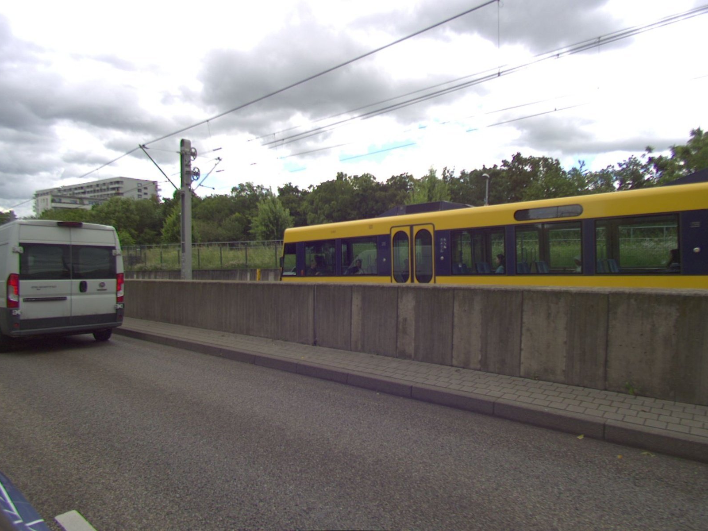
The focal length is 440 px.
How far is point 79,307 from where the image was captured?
740 centimetres

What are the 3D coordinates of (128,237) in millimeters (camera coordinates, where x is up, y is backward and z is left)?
(499, -8061, 4132)

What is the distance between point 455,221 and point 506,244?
2.42m

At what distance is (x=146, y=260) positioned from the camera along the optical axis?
8255 mm

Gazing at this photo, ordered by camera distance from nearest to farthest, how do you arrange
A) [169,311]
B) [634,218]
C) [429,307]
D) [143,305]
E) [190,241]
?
[429,307], [143,305], [634,218], [169,311], [190,241]

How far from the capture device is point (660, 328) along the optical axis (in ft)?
14.3

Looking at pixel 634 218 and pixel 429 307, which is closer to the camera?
pixel 429 307

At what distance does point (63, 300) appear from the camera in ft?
23.5

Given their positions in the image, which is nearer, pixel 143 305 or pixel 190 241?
pixel 143 305

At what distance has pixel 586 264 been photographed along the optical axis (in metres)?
11.7

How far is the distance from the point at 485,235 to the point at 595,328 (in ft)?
21.0

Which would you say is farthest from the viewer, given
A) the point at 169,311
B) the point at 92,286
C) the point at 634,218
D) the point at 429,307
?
the point at 169,311

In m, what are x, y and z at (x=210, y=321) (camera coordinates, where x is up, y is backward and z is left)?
(-1.21, -9.68, 3.16)

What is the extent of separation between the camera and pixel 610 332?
15.3 feet

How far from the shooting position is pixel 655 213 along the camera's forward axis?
8758mm

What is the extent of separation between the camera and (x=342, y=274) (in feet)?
47.4

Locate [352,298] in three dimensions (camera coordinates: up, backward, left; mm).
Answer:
(-508, -6979, 23)

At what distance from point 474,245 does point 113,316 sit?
26.7 feet

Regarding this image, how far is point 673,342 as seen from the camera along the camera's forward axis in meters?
4.30

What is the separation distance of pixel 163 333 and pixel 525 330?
757 centimetres

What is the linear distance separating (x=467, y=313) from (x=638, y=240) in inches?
213

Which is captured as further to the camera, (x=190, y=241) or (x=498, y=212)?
(x=190, y=241)

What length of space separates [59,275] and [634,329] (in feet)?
26.8
